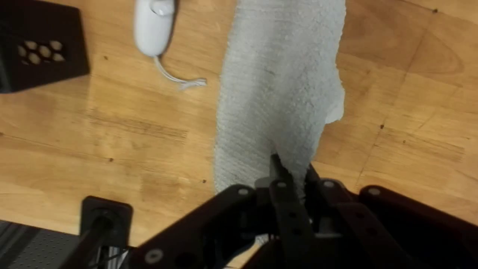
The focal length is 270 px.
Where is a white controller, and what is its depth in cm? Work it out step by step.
Position in the image: (155, 10)
Edges: (134, 28), (171, 28)
Apparent span = 171 - 134 = 37 px
True span ≈ 4.1 cm
Depth = focal length · true span / apparent span = 270 · 4.1 / 37 = 29.9 cm
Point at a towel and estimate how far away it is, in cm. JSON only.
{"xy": [281, 94], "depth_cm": 16.3}
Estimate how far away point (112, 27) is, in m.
0.340
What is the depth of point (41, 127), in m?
0.386
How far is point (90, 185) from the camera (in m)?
0.421
